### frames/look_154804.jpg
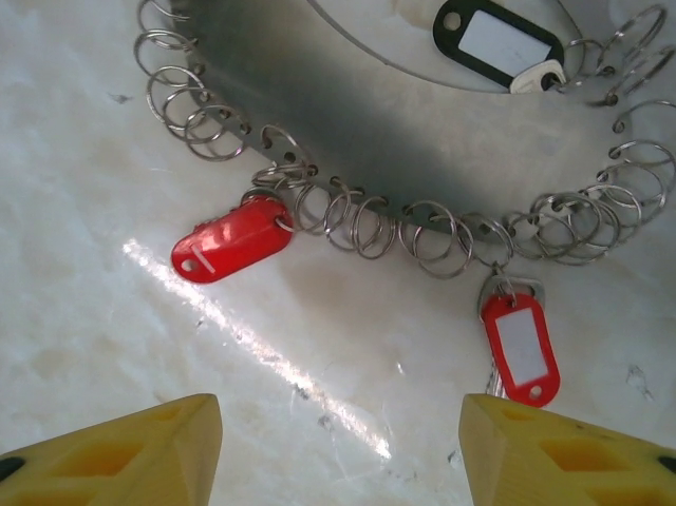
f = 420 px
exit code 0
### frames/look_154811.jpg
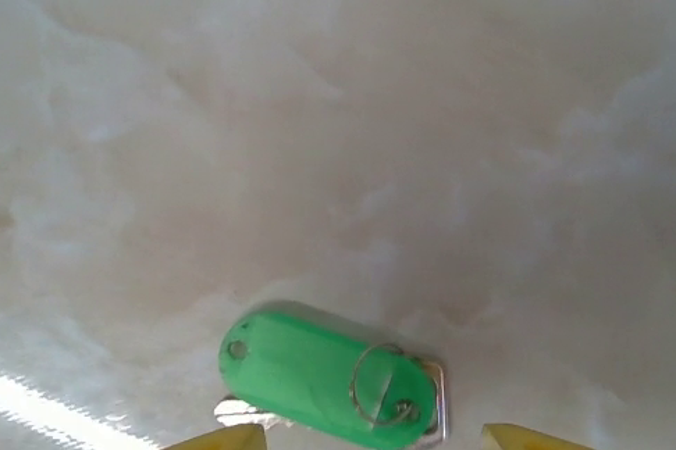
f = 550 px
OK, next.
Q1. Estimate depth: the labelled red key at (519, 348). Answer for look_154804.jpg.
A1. 6.3 inches

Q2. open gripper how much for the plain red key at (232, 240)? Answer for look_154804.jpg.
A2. 0.8 inches

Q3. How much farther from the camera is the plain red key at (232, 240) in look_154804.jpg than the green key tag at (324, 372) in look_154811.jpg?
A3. 1.5 inches

